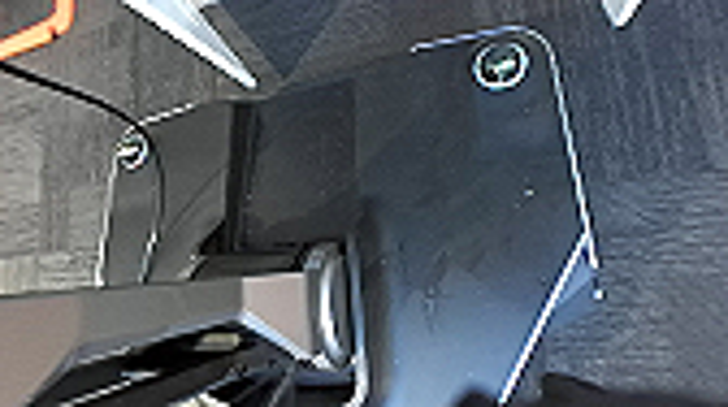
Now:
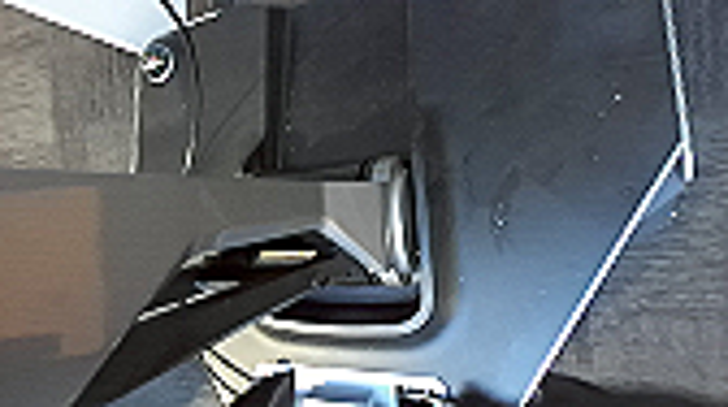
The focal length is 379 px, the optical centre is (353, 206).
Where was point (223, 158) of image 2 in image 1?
[185, 237]
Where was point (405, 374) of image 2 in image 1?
out of view
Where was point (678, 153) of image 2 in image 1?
[582, 244]
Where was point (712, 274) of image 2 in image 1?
[660, 352]
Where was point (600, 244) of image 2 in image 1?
[521, 327]
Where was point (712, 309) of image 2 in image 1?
[666, 388]
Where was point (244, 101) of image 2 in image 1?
[208, 186]
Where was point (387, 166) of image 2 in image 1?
[324, 253]
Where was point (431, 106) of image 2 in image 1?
[370, 195]
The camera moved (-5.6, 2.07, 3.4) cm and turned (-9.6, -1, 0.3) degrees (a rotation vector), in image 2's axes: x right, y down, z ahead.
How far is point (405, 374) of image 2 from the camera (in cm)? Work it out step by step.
Match in image 1: out of view, so can't triangulate
Estimated depth ≈ 39.3 cm
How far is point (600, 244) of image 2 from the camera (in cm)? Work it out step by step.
Match in image 1: (521, 327)
Lens distortion: small
With the camera's turn undone = (521, 327) rotated by (9.6, 1, -0.3) degrees = (523, 260)
Shift in x = 523 - 600 = -77 px
Pixels from centre = 523 - 353 = 170 px
Depth = (focal length · move right - pixels from centre · move ahead) / shift = (379 · (-5.6) - 170 · 3.4) / (-77) = (-2122.4 - 578) / (-77) = -2700.4 / (-77) = 35.1 cm
